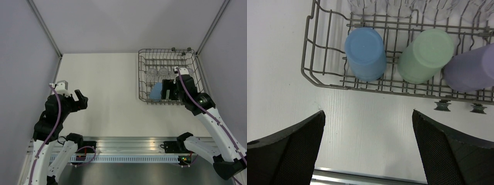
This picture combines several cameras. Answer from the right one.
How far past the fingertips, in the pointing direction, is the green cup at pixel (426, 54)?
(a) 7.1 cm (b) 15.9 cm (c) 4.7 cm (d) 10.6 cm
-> (d)
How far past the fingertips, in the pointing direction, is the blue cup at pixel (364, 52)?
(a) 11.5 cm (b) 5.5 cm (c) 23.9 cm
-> (a)
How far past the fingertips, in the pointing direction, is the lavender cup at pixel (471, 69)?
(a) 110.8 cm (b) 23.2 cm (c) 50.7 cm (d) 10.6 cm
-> (d)
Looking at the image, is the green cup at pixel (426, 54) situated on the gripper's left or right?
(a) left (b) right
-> (b)
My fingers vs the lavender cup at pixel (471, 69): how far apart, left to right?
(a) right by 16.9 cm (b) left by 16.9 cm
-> (a)
